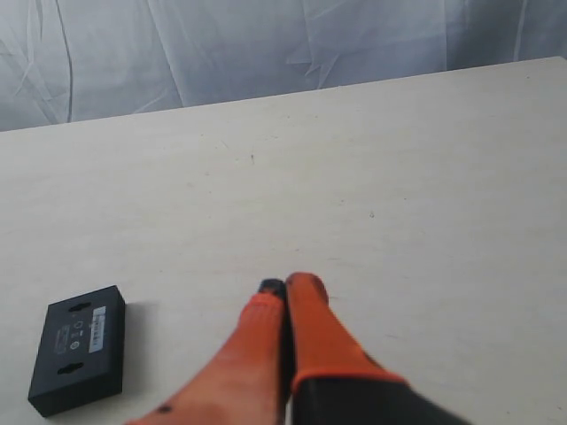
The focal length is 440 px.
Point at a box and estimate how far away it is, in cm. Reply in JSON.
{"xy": [78, 350], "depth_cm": 30.2}
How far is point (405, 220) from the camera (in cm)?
39.5
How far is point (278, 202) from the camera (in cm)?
44.7
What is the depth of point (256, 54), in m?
0.745
